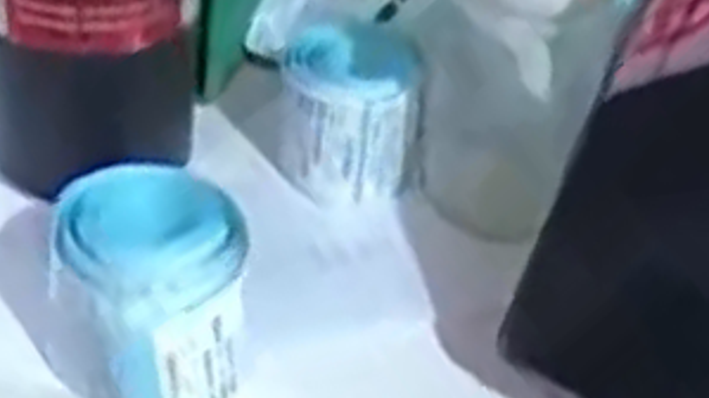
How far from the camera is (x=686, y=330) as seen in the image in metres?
0.489

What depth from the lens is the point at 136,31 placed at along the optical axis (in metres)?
0.559

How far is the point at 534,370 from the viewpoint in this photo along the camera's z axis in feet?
1.665

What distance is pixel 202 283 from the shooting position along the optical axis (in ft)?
1.608

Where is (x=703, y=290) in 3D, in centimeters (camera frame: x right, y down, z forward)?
(11.5, 3.0, 48.6)

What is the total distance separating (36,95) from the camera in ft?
2.112

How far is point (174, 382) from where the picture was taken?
19.18 inches

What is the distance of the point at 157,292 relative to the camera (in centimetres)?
48.7

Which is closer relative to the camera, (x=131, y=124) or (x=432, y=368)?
(x=432, y=368)

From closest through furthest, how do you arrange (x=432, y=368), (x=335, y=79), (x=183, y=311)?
(x=183, y=311) < (x=432, y=368) < (x=335, y=79)

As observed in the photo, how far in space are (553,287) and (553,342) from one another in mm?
18

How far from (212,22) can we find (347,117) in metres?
0.086

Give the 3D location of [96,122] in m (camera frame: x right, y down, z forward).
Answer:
(-0.114, -0.034, 0.655)

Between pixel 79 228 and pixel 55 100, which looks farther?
pixel 55 100

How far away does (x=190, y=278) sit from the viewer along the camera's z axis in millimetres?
494

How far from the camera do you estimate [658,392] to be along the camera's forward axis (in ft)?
1.622

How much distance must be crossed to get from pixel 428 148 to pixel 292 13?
11.4cm

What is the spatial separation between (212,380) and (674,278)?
0.517 ft

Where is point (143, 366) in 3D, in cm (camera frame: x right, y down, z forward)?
(-6.8, 5.4, 48.6)

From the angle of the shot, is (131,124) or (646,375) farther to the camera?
(131,124)

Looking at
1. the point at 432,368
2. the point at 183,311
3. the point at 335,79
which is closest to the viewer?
the point at 183,311

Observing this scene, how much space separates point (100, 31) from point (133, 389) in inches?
5.40

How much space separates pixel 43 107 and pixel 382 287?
0.593 feet
